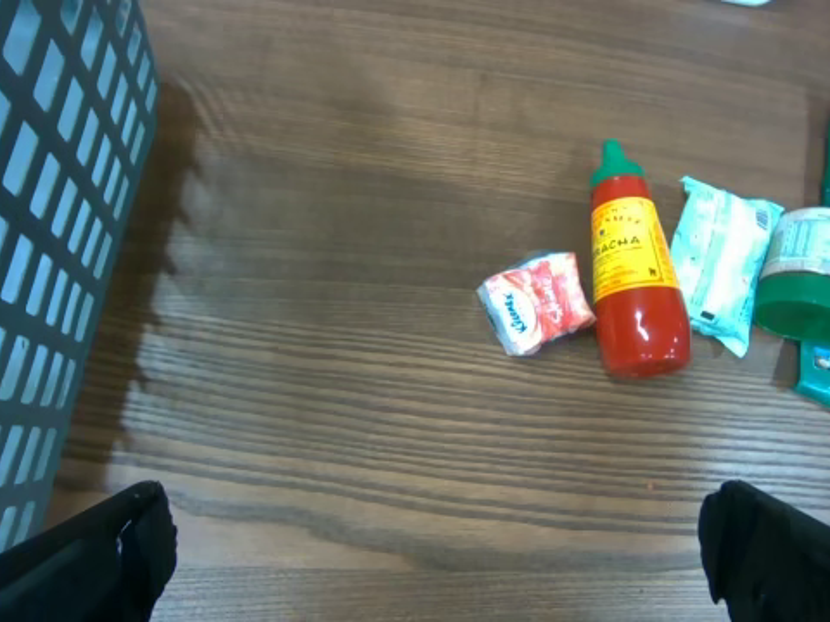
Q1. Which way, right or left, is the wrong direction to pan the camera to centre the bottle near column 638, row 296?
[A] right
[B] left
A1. B

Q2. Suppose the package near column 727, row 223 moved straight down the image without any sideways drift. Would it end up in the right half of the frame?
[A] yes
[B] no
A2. A

